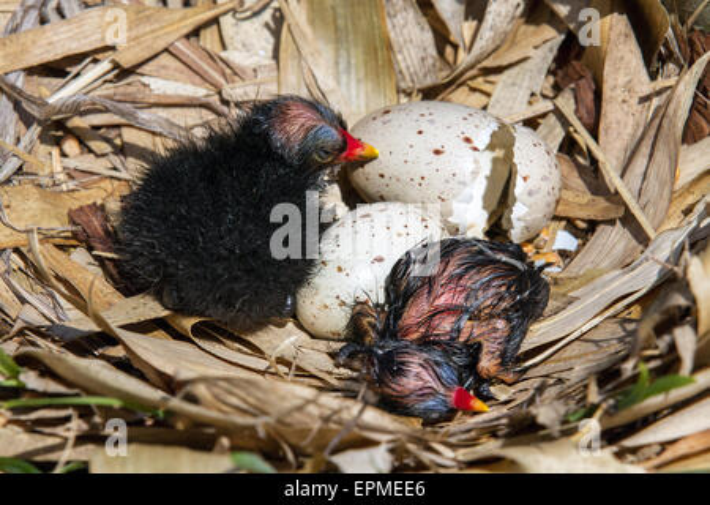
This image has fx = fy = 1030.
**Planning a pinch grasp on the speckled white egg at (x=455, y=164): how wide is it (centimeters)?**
The speckled white egg at (x=455, y=164) measures 2.5 centimetres across.

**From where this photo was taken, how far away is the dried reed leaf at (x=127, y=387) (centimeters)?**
The dried reed leaf at (x=127, y=387) has a depth from the camera of 18.0 centimetres.

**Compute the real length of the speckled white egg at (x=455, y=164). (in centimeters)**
The overall length of the speckled white egg at (x=455, y=164) works out to 4.8 centimetres.

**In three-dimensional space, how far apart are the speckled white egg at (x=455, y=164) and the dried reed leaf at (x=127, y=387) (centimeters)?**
A straight line from the speckled white egg at (x=455, y=164) to the dried reed leaf at (x=127, y=387) would be 8.8 centimetres long.

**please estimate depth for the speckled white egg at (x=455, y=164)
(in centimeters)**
Looking through the camera, the speckled white egg at (x=455, y=164) is about 22.7 centimetres away.

